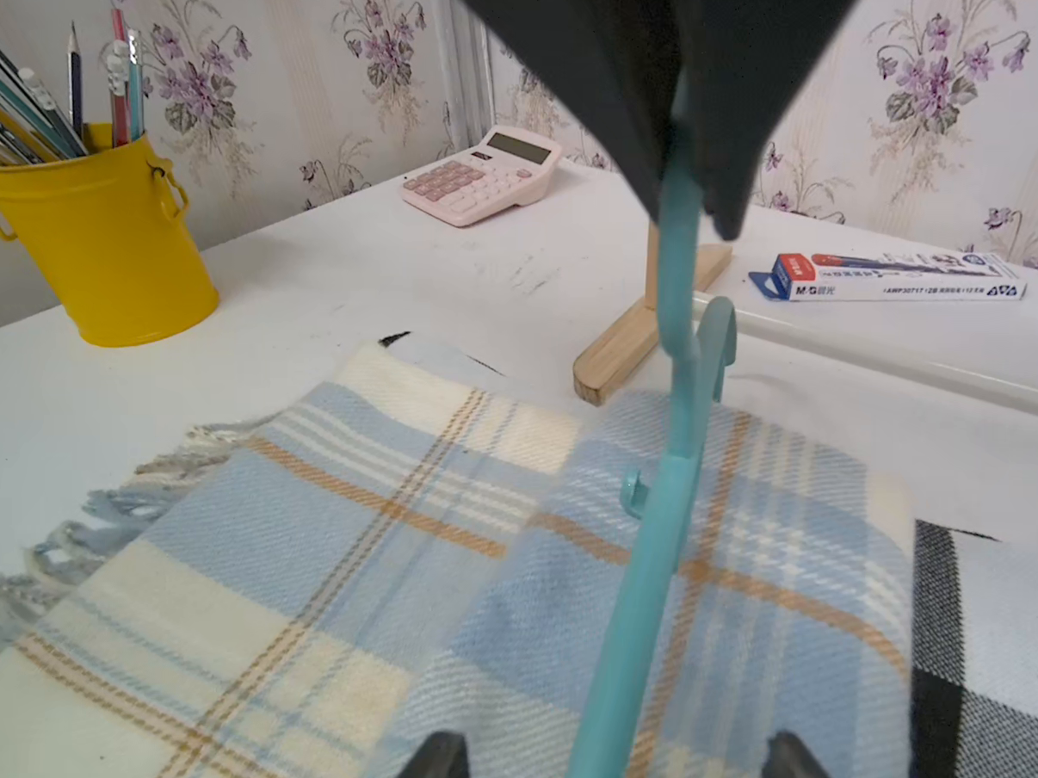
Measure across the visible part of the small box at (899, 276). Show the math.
Physical span ≈ 20.2 cm
Edge pixels: (750, 276), (1021, 276)
Span in pixels = 1021 − 750 = 271 px
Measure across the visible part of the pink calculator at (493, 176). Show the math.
Physical span ≈ 15.0 cm
Edge pixels: (430, 213), (553, 142)
Span in pixels = √((553 − 430)² + (213 − 142)²) = 142 px
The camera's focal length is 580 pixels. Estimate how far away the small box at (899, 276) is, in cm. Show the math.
Depth = focal length × physical span ÷ span in pixels = 580 × 20.2 ÷ 271 = 43.2 cm
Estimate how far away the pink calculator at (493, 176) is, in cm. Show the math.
Depth = focal length × physical span ÷ span in pixels = 580 × 15.0 ÷ 142 = 61.3 cm
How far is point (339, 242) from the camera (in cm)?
53.7
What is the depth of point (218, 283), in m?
0.478
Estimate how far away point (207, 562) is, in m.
0.231
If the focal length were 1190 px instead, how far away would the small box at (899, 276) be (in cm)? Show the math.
Depth = focal length × physical span ÷ span in pixels = 1190 × 20.2 ÷ 271 = 88.7 cm
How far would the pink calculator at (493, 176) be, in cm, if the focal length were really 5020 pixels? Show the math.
Depth = focal length × physical span ÷ span in pixels = 5020 × 15.0 ÷ 142 = 530.3 cm
